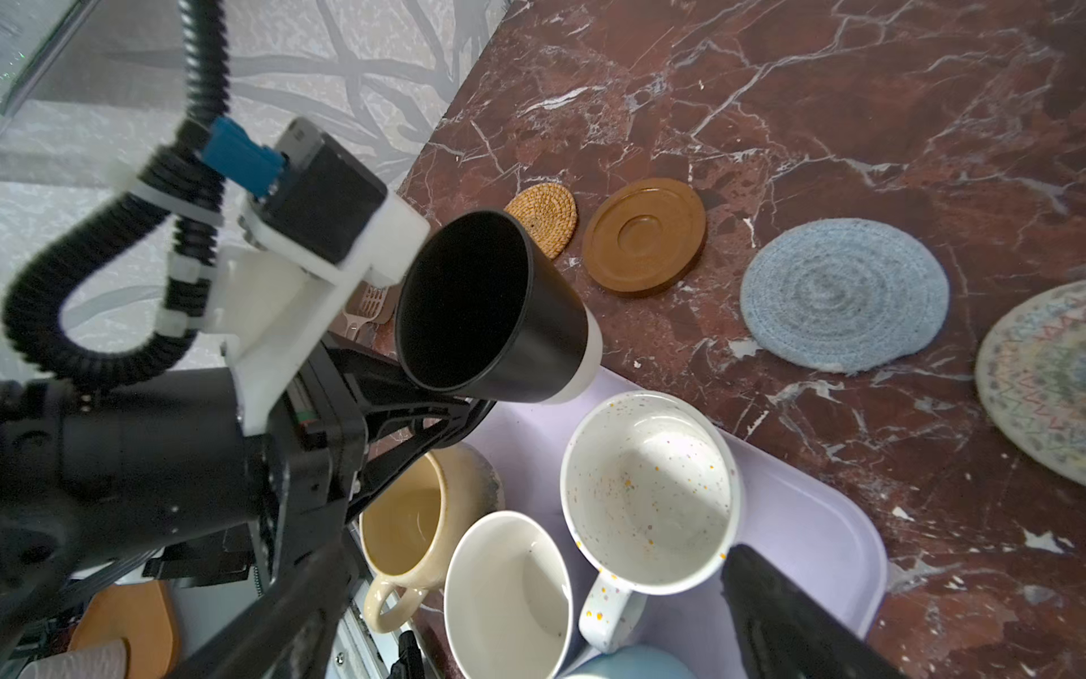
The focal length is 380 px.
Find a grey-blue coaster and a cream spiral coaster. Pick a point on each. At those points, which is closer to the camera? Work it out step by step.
Grey-blue coaster: at (846, 288), depth ≈ 25.3 cm
Cream spiral coaster: at (544, 208), depth ≈ 42.1 cm
Compare the depths: 25.3 < 42.1
Closer: grey-blue coaster
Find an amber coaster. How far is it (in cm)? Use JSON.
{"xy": [646, 230], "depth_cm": 34.6}
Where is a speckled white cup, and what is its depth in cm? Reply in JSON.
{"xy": [650, 472], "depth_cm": 27.5}
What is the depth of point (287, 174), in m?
0.113
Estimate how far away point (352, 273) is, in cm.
13.1
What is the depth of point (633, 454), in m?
0.284
